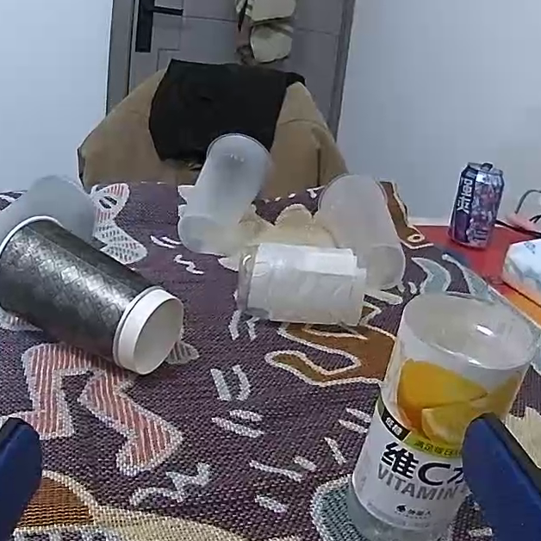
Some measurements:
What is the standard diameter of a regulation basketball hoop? A regulation basketball hoop has an inner diameter of 18 inches, or approximately 46 centimetres.
Is the width of the object at (302, 283) above 9 centimeters? Write 1 for yes and 0 for no. 0
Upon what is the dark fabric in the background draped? The dark fabric is draped over the tan chair.
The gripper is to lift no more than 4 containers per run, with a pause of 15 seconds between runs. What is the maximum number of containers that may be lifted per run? No more than 4 containers may be lifted per run.
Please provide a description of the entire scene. Several cups and containers, many of them lying on their sides, are spread over a dark patterned cloth. A clear container with a fruit label stands in the foreground, and a drink can stands on a red surface to the right. A chair with dark fabric draped over it and a grey door are visible in the background.
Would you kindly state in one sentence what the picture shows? The picture shows an assortment of cups and containers on a patterned cloth, viewed from between two dark blue gripper fingers.
Camera-to-object at (302, 283) range? Roughly 43.1 centimeters
Determine the length of the object at (302, 283). Roughly 10.5 centimeters
